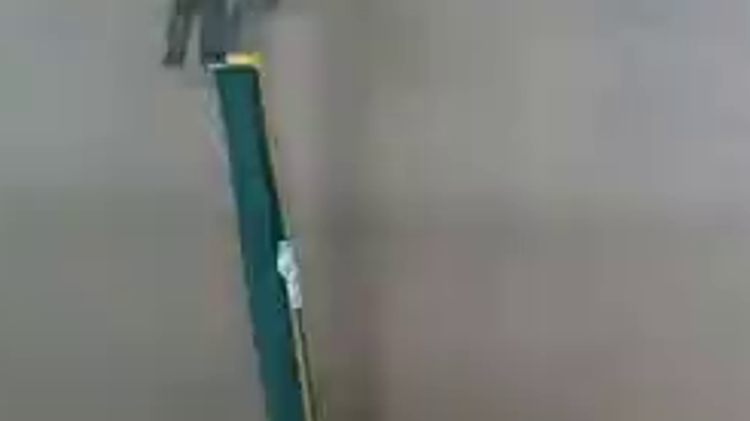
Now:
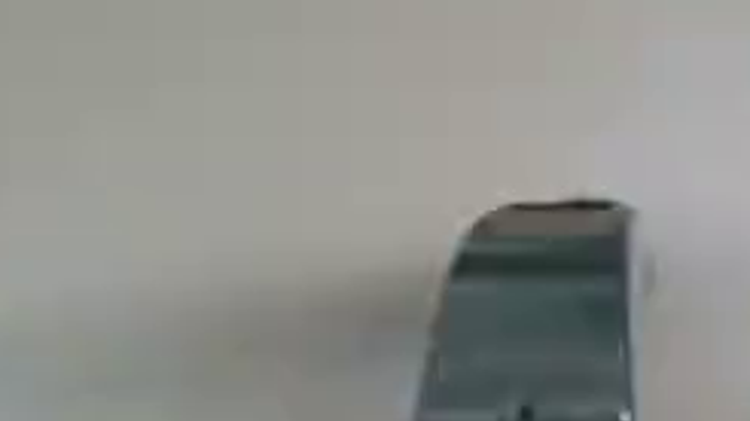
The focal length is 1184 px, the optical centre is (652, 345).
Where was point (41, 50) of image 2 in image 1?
out of view
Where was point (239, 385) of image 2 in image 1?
out of view
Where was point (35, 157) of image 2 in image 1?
out of view
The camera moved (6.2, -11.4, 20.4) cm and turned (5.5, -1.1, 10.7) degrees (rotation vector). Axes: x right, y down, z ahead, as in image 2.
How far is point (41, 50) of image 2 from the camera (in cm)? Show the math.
Match in image 1: out of view, so can't triangulate
Depth by eye: about 34.8 cm
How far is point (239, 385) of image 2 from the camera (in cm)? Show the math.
Match in image 1: out of view, so can't triangulate
Depth by eye: about 35.7 cm
